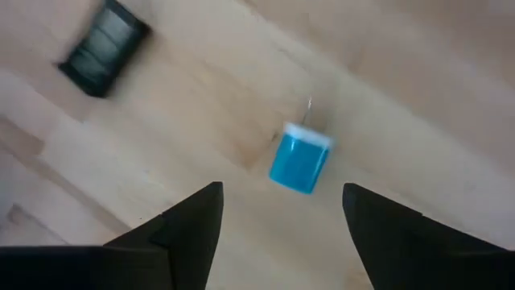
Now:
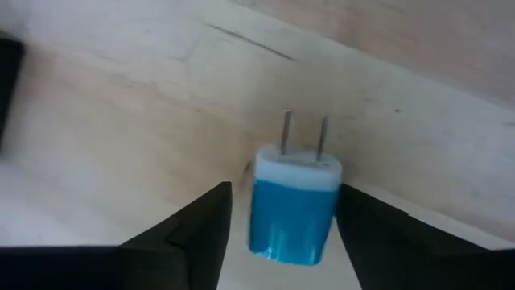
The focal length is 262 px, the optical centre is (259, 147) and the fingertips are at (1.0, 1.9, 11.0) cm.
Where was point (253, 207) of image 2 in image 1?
[277, 154]
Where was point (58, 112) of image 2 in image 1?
[158, 78]
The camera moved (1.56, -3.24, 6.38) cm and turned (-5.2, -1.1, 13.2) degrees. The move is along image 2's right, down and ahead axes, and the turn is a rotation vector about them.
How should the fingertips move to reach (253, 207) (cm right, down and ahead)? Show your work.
Same point in image 1: (277, 154)
Lens distortion: small
Without the rotation = (277, 154) rotated by (5.2, 1.1, -13.2) degrees = (280, 126)
Parallax in y = 126 − 207 = -81 px
Pixels from centre = 126 − 147 = -21 px
Depth = (focal length × move down − pixels from centre × move ahead) / parallax = (262 × (-3.24) − (-21) × 6.38) / (-81) = (-848.88 − (-133.98)) / (-81) = -714.9 / (-81) = 8.8 cm
Right of the camera = (x − centre x) × depth / focal length = (253 − 259) × 8.8 / 262 = -0.2 cm
Down from the camera = (y − centre y) × depth / focal length = (207 − 147) × 8.8 / 262 = 2.0 cm
From the fingertips = (right, down, depth) − fingertips = (-0.2, 2.0, 8.8) − (1.0, 1.9, 11.0) = (-1.2, 0.1, -2.2) cm
Would closing now pinch that exact spot? yes
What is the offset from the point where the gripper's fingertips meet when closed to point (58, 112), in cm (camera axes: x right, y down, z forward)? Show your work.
Same point in image 1: (158, 78)
Lens distortion: small
Without the rotation = (158, 78) rotated by (5.2, 1.1, -13.2) degrees = (145, 78)
Parallax in x = 145 − 58 = 87 px
Pixels from centre = 145 − 259 = -114 px
Depth = (focal length × move right − pixels from centre × move ahead) / parallax = (262 × 1.56 − (-114) × 6.38) / 87 = (408.72 − (-727.32)) / 87 = 1136.04 / 87 = 13.1 cm
Right of the camera ≈ -10.2 cm
Down from the camera ≈ -1.8 cm
From the fingertips = (right, down, depth) − fingertips = (-10.2, -1.8, 13.1) − (1.0, 1.9, 11.0) = (-11.2, -3.7, 2.1) cm
Would closing now pinch that exact spot? no
